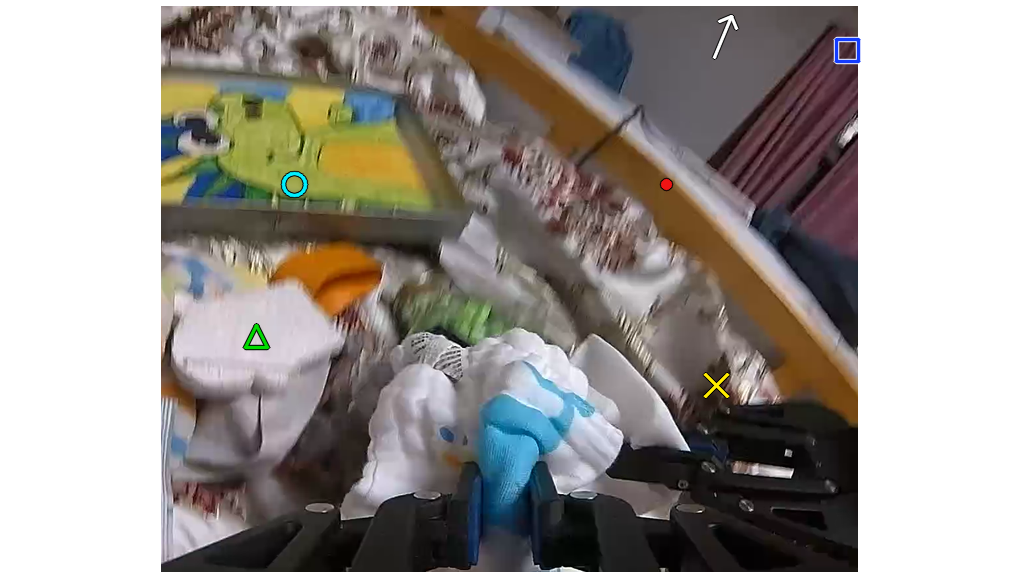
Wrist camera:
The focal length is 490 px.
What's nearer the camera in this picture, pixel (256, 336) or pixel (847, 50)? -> Going with pixel (256, 336).
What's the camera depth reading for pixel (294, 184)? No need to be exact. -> About 43 cm from the camera.
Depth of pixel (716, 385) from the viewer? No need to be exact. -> I'd estimate 48 cm.
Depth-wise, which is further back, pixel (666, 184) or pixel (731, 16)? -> Pixel (731, 16) is deeper.
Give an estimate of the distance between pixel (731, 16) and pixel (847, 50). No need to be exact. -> Approximately 75 cm.
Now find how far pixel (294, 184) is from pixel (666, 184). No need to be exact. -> Somewhere around 45 cm.
